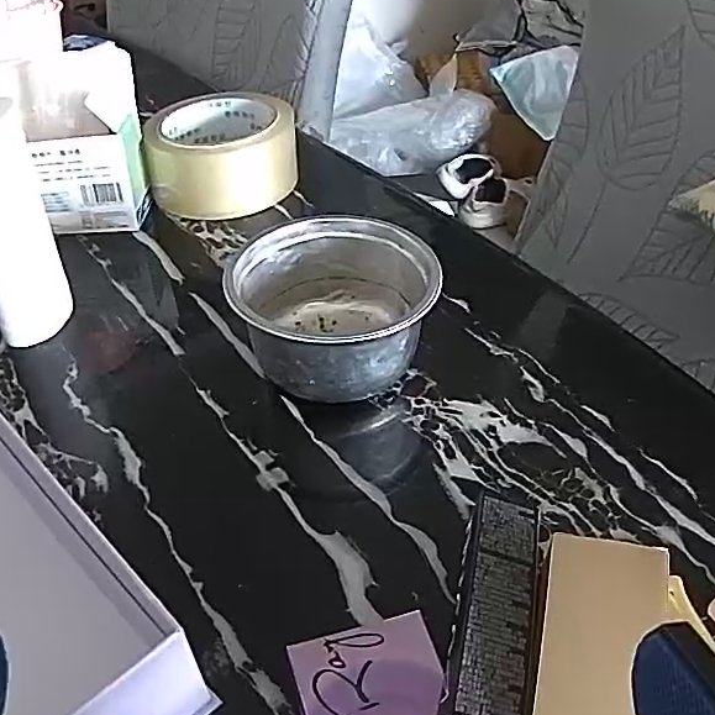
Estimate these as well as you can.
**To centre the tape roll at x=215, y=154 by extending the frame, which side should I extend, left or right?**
Left

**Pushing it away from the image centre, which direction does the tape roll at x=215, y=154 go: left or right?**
Left

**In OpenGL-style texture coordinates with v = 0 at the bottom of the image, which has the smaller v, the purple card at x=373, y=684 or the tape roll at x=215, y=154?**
The purple card

